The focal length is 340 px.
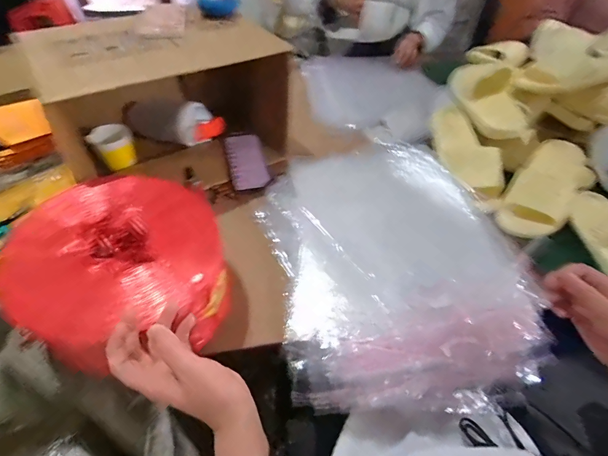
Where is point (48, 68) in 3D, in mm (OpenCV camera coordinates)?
(-375, -235, 505)

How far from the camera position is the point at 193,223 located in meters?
0.48

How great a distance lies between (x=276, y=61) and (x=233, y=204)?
0.28 m

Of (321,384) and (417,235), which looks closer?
(321,384)

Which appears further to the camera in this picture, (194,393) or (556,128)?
(556,128)

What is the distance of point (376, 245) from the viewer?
56.4 cm

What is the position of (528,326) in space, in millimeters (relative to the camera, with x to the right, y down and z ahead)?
(340, 149, 521)

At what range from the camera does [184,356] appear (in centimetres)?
31.2

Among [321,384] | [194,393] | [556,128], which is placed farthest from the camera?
[556,128]

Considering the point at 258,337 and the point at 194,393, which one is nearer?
the point at 194,393

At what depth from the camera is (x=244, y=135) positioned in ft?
2.52

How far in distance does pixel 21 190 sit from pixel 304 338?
649 millimetres

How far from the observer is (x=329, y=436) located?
0.50 metres

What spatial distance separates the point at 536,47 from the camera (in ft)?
2.73

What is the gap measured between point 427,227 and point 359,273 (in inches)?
5.88

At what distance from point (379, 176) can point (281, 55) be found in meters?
0.28

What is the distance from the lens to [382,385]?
0.47m

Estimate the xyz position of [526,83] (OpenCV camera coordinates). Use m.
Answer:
(0.491, -0.318, 0.758)

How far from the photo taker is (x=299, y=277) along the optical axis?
1.802 ft

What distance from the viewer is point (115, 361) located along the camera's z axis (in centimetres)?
31.8

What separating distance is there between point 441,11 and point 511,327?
4.455ft

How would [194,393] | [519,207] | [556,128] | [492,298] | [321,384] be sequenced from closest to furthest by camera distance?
[194,393] < [321,384] < [492,298] < [519,207] < [556,128]

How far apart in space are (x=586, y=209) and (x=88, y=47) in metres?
0.99
